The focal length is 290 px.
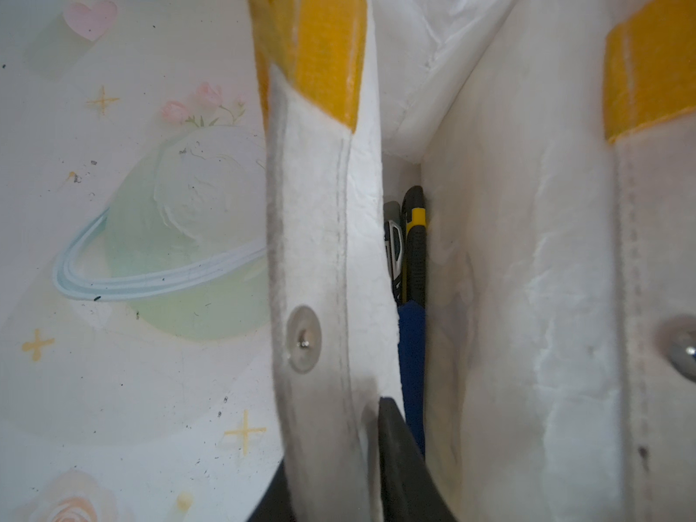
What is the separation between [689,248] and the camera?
2.93 inches

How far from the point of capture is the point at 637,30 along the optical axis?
86 mm

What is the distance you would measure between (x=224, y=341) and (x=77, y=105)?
25.9cm

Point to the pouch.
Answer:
(319, 271)

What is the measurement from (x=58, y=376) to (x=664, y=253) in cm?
37.6

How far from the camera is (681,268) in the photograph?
0.248ft

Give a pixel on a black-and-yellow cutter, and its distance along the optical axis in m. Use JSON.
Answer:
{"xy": [415, 235], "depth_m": 0.244}

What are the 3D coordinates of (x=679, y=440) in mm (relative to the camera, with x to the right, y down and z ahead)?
(86, 44, 76)

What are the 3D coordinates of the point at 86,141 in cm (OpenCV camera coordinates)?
(-24.8, -10.7, 28.0)

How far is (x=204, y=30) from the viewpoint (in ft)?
1.009

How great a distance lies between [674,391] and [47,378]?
0.377m

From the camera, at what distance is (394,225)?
0.835 ft

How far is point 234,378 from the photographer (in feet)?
0.832

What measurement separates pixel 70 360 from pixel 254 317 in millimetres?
151

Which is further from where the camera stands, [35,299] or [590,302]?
[35,299]

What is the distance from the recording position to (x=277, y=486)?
6.4 cm

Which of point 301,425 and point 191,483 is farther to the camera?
point 191,483

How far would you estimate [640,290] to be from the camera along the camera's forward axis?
0.270 feet
